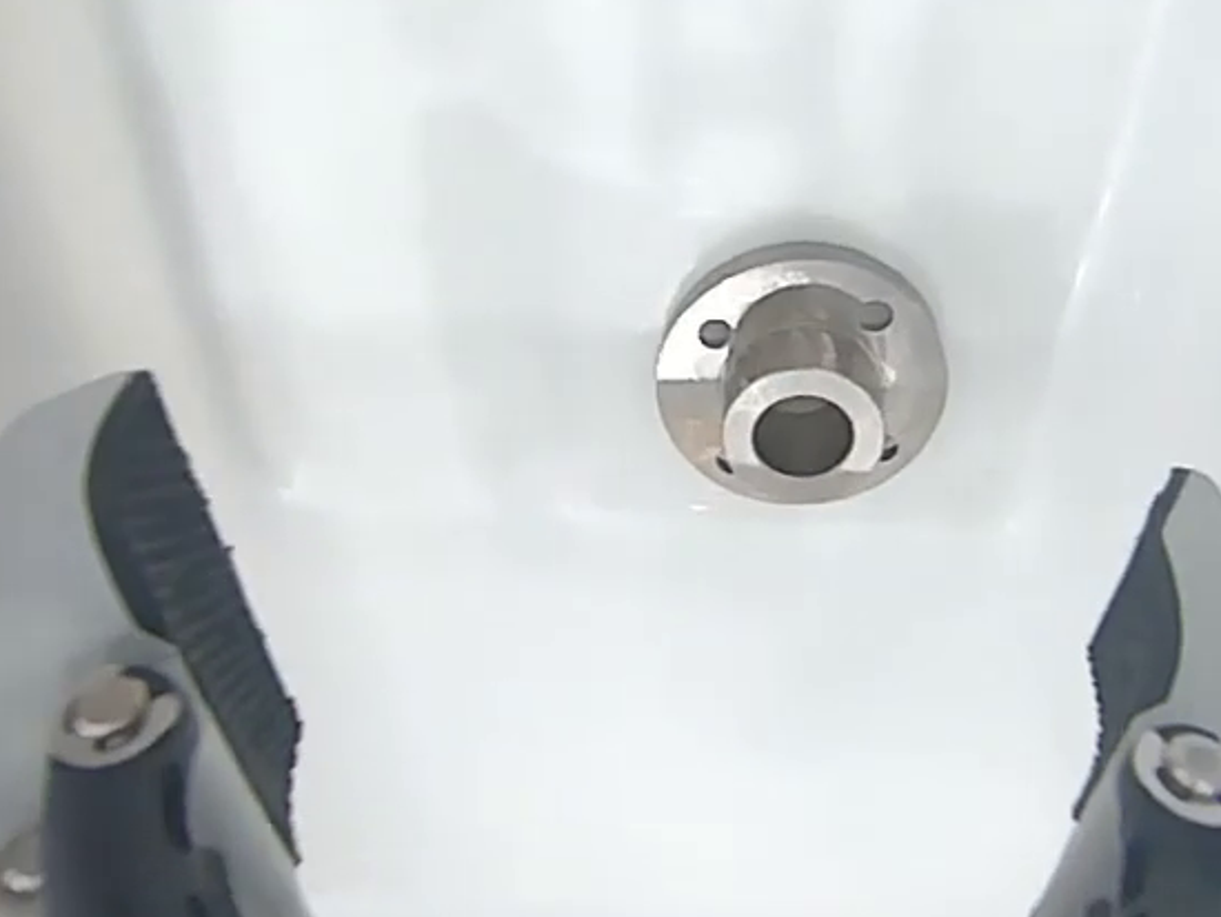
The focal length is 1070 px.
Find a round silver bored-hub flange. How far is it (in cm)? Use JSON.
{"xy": [800, 363], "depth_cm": 18.8}
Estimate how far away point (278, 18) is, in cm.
17.9
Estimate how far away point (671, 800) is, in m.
0.292
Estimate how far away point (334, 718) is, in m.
0.281
